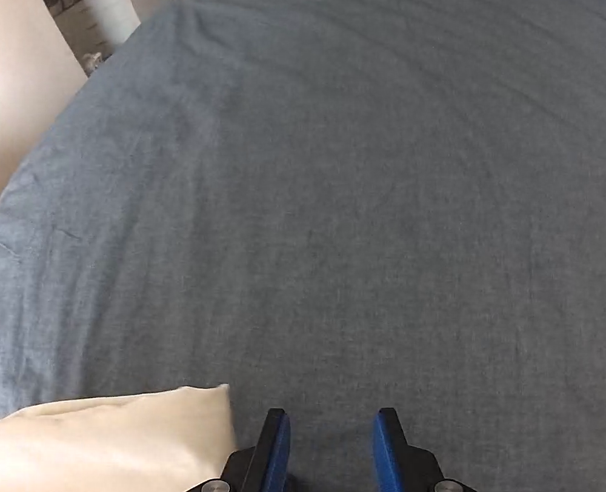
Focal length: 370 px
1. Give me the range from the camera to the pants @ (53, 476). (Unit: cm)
13.1
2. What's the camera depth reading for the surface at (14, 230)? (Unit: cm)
42.8
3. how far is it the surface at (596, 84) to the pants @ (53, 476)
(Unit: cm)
70.1
